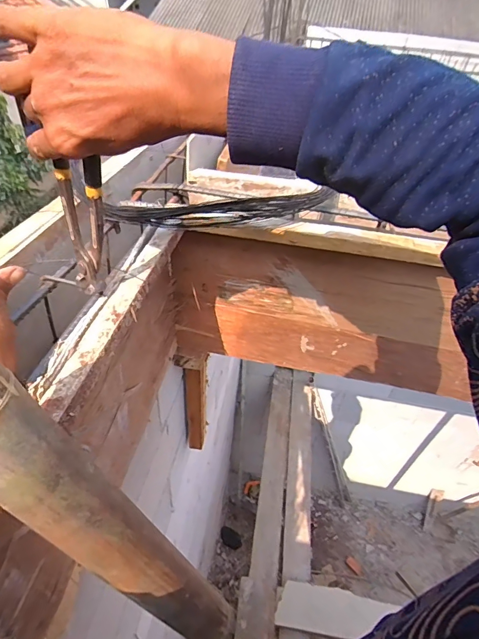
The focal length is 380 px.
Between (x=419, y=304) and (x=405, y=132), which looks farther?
(x=419, y=304)

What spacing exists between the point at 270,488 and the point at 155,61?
222.3 cm

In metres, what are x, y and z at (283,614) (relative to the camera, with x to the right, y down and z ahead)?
(0.200, 1.350, 1.726)

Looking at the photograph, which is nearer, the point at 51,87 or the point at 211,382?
the point at 51,87

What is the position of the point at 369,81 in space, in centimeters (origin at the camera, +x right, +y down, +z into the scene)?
(7.2, -13.2, 20.9)

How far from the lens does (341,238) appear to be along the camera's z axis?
502 mm

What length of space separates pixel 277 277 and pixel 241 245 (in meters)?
0.081

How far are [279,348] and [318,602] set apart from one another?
1.692 meters

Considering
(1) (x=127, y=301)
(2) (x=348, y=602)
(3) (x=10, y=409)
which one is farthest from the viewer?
(2) (x=348, y=602)

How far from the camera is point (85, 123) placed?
0.246 metres

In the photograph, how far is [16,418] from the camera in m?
0.208

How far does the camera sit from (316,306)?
614 mm

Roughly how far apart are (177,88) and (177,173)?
55.1cm

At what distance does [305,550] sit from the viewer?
197.9 centimetres

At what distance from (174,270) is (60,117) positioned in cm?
37.0

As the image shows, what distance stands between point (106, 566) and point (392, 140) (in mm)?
348

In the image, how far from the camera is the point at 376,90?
0.690 ft

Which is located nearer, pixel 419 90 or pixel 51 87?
pixel 419 90

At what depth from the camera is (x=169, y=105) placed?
0.237 m

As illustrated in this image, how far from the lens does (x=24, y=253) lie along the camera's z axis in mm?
427

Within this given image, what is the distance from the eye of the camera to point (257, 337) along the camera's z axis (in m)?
0.682

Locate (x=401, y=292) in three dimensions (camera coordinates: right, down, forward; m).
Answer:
(0.244, -0.041, 0.569)

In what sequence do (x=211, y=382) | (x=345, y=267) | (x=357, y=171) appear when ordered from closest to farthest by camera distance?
(x=357, y=171) < (x=345, y=267) < (x=211, y=382)
